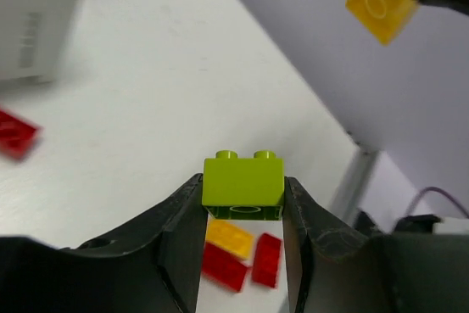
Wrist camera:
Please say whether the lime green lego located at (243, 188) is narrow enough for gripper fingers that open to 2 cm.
No.

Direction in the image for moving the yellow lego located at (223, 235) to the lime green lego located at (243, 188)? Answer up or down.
up

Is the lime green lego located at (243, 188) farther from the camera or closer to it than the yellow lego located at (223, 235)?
closer

